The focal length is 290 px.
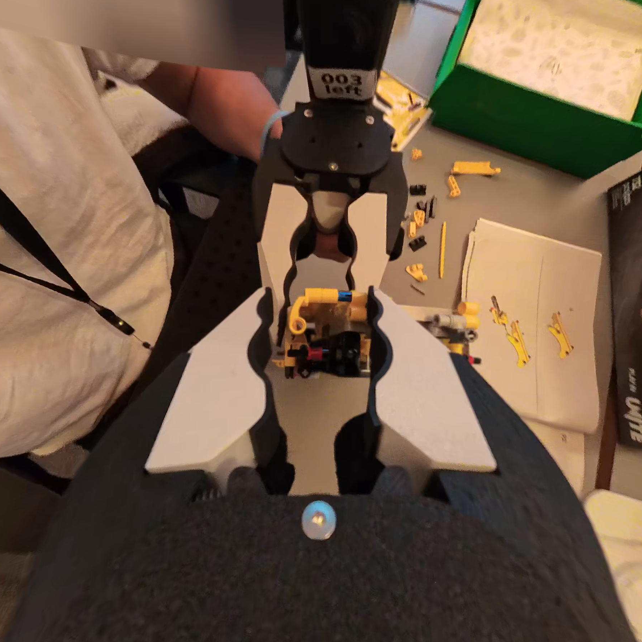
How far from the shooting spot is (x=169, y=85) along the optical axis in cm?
33.9

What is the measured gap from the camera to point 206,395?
78mm

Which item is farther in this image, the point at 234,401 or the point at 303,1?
the point at 303,1

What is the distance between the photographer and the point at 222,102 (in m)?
0.340

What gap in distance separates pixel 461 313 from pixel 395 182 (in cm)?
9.6

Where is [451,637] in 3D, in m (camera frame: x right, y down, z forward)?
(0.017, 0.042, 0.038)

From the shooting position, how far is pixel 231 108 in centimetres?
33.6

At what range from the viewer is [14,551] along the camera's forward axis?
0.354 m

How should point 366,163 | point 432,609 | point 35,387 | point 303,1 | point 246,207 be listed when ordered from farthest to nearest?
1. point 246,207
2. point 35,387
3. point 366,163
4. point 303,1
5. point 432,609

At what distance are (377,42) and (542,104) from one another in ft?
1.221

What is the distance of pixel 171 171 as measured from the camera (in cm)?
44.1

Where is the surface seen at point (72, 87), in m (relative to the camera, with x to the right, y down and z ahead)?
(-0.201, -0.189, 0.237)

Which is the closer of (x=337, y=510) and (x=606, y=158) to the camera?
(x=337, y=510)

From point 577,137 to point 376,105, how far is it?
28.6 cm

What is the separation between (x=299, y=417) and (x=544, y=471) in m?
0.337

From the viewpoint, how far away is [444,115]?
17.24 inches

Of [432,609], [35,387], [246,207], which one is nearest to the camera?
[432,609]

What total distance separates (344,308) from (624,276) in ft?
1.618

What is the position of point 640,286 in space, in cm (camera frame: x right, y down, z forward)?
(42.8, -4.5, 38.3)

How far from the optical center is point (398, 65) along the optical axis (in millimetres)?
479

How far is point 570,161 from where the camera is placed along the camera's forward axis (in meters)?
0.430

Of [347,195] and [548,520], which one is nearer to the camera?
[548,520]

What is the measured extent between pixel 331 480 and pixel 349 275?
0.968 ft
